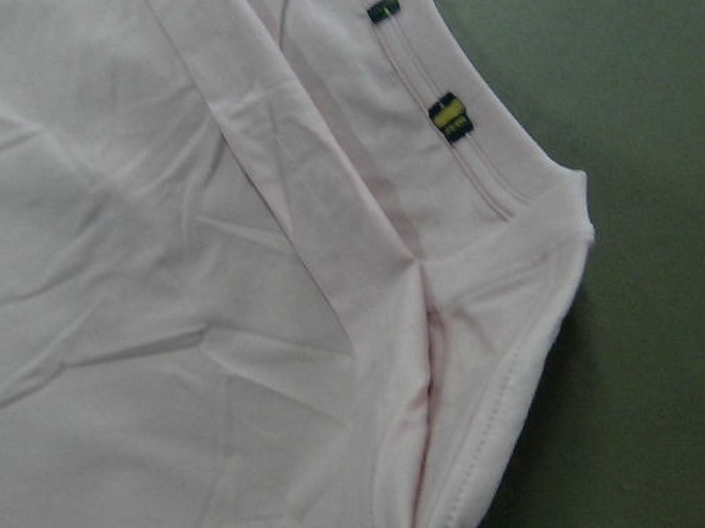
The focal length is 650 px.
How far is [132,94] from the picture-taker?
27.9cm

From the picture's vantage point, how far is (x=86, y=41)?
0.930ft

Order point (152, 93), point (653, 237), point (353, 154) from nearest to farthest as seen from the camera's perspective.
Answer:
point (653, 237) → point (353, 154) → point (152, 93)

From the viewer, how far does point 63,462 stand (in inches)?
11.42

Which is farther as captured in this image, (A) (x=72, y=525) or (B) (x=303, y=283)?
(A) (x=72, y=525)

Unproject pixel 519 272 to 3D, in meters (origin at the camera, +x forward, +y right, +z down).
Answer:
(0.228, 0.059, 0.003)

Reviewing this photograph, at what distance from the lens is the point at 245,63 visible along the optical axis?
0.266m

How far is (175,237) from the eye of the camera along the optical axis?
27.4 centimetres

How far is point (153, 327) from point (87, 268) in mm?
41

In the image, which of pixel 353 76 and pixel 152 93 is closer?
pixel 353 76

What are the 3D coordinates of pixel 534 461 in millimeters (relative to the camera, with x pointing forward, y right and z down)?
(242, 68, 74)

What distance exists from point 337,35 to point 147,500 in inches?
8.34

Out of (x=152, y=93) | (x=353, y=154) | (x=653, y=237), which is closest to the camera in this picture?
(x=653, y=237)

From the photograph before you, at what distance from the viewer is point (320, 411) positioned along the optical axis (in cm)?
26.3

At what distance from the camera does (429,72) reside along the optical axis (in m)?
0.247

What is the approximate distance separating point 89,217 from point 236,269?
2.89 inches

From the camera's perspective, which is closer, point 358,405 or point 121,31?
point 358,405

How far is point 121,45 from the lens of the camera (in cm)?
27.9

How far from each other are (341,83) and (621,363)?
0.490 feet

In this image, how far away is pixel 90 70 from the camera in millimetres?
284

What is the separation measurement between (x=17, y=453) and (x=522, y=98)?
26.7cm

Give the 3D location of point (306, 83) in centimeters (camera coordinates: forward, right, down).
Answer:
(25.9, -1.9, -7.3)

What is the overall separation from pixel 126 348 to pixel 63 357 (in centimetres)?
3.2
